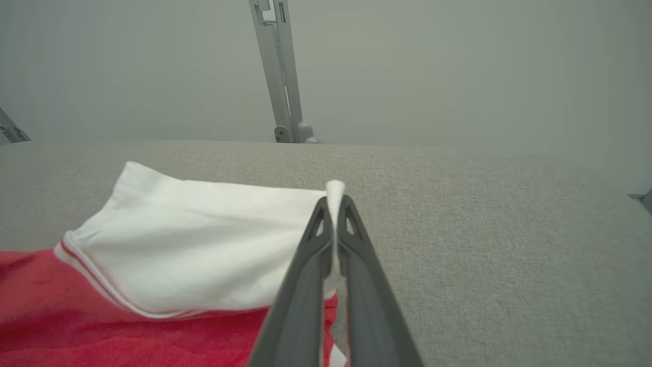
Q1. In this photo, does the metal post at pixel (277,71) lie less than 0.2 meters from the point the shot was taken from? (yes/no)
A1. No

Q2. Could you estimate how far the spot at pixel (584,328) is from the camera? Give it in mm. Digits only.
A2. 158

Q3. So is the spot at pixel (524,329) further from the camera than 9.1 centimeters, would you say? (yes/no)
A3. Yes

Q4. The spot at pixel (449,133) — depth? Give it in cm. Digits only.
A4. 56

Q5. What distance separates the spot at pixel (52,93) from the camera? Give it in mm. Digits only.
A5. 663

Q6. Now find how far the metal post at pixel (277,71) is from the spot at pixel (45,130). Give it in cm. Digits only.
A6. 83

